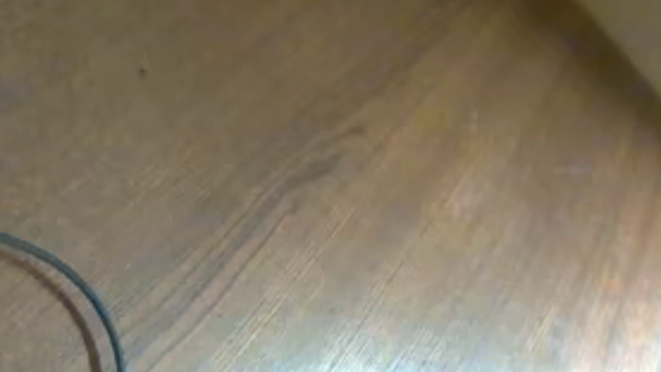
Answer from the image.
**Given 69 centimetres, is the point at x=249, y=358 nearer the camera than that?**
Yes.

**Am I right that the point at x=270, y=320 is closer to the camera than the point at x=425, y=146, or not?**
Yes.

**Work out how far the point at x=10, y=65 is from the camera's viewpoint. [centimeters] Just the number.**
38.0

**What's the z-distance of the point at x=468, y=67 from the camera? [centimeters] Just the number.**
63.6

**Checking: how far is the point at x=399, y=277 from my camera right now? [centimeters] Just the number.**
49.1

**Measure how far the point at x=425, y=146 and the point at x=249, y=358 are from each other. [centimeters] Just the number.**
22.7

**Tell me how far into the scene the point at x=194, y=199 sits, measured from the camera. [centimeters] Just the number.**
41.9

